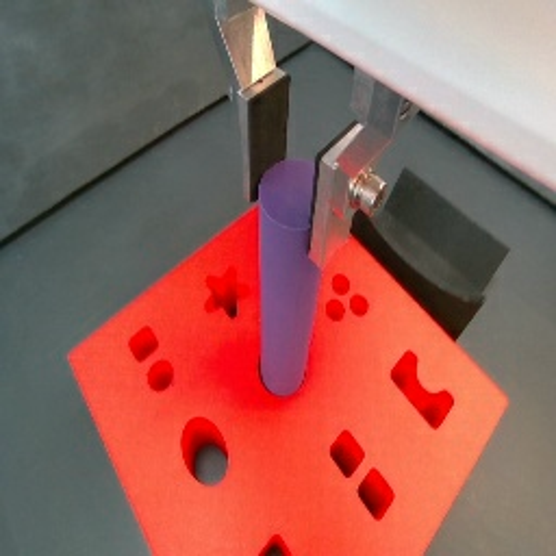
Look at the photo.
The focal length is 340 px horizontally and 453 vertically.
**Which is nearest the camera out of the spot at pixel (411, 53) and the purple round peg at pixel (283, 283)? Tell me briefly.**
It's the spot at pixel (411, 53).

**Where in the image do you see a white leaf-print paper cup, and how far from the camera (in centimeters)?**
There isn't a white leaf-print paper cup in this view.

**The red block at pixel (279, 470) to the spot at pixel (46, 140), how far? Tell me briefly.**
I get 35.8cm.

